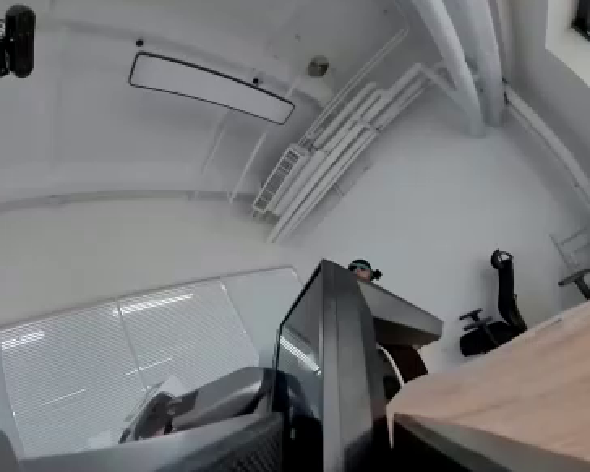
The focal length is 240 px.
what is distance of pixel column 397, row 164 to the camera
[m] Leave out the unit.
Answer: 2.655
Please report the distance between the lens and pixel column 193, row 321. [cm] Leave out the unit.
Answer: 225.9
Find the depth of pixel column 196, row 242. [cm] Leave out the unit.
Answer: 288.0
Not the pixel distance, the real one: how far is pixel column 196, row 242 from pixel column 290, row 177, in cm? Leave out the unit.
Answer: 130.3
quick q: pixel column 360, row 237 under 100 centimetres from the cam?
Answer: No.
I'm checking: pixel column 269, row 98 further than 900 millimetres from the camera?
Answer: Yes.
